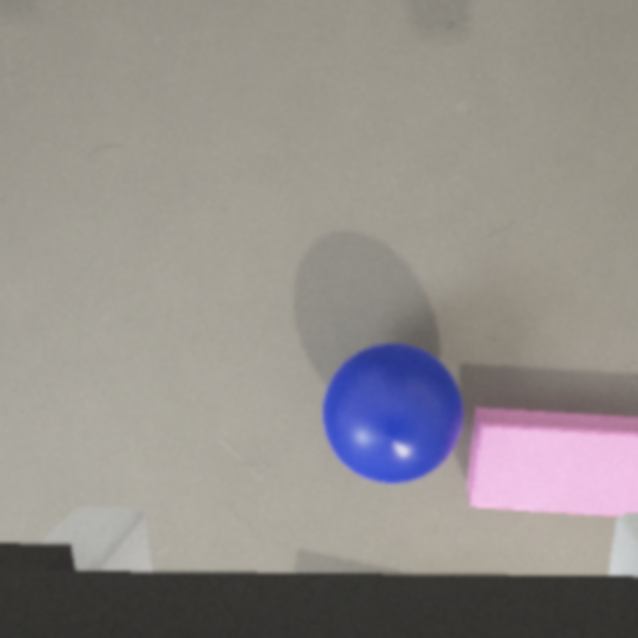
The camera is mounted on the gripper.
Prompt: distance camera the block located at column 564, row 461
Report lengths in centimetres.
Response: around 18.5 cm

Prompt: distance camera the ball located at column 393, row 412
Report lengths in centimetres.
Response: around 16.4 cm

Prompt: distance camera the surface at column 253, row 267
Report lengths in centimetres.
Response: around 20.5 cm

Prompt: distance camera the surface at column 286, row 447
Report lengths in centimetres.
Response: around 21.5 cm

